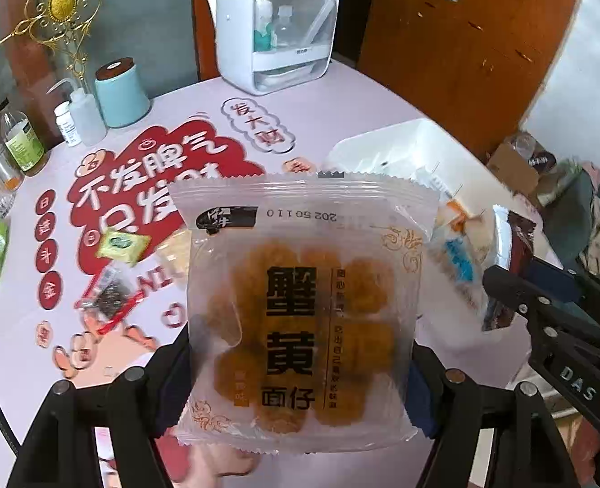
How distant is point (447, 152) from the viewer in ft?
1.388

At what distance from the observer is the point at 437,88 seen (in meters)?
1.562

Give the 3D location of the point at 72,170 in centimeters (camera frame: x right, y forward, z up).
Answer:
(-45.0, 39.9, 14.9)

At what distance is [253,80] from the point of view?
0.505 m

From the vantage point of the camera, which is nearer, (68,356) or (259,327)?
(259,327)

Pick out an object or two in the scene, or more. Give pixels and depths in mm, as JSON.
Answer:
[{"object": "white bin", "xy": [388, 144], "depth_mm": 421}, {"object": "dark packet", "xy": [111, 296], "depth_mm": 293}, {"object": "round table", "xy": [338, 90], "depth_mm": 607}, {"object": "green packet", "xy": [122, 248], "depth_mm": 312}]

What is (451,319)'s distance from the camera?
28.1 cm

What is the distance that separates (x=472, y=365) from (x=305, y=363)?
33.5 centimetres

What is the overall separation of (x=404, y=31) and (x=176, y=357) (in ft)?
7.412

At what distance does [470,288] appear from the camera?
342 millimetres

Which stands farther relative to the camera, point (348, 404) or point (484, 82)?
point (484, 82)

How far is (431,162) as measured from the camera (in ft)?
1.520

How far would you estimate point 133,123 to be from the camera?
48.0cm

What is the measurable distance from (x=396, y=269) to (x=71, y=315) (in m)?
0.390

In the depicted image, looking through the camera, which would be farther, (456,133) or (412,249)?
(456,133)

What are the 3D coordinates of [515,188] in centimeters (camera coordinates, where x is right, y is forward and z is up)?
(129.3, 126.4, 33.2)

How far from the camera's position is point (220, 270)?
0.303 feet
